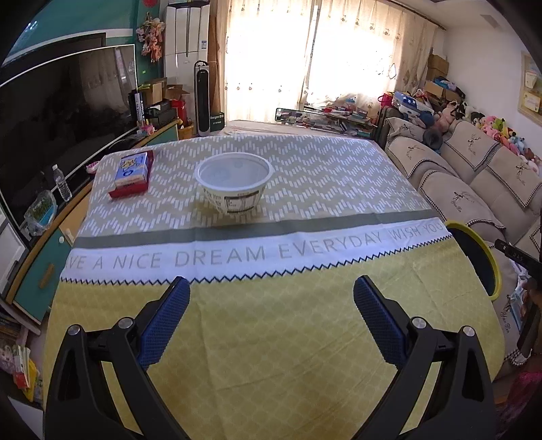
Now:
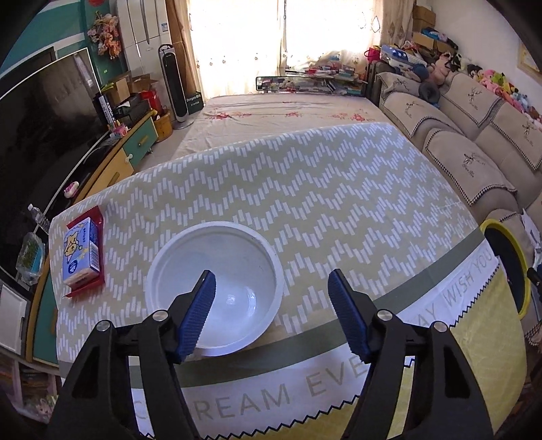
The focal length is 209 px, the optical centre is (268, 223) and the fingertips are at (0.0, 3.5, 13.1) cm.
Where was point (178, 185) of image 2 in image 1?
[215, 148]
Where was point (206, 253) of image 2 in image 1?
[230, 171]
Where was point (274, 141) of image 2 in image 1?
[280, 136]
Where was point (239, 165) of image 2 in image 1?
[256, 145]
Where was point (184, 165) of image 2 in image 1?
[221, 138]
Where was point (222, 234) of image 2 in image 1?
[244, 160]
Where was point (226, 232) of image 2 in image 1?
[247, 159]
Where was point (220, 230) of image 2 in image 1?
[244, 157]
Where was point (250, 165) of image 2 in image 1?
[263, 146]
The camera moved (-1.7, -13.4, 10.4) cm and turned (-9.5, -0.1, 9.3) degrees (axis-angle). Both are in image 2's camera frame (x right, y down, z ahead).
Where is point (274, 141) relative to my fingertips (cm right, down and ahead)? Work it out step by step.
Match in image 1: (280, 136)
Lens distortion: too large to triangulate
Depth by eye: about 26.2 cm
Right of the camera: about 0.7 cm
Down from the camera: about -10.8 cm
Offset = (right, down, depth) - fingertips = (0.7, -10.8, 26.2) - (0.0, 3.5, 13.1) = (0.7, -14.3, 13.1) cm
Would closing now pinch that exact spot? no
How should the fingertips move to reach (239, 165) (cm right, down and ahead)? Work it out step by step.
Match in image 1: (256, 145)
Lens distortion: too large to triangulate
Depth by eye: about 24.8 cm
Right of the camera: about -3.6 cm
Down from the camera: about -7.1 cm
Offset = (right, down, depth) - fingertips = (-3.6, -7.1, 24.8) - (0.0, 3.5, 13.1) = (-3.6, -10.6, 11.7) cm
Would closing now pinch that exact spot? no
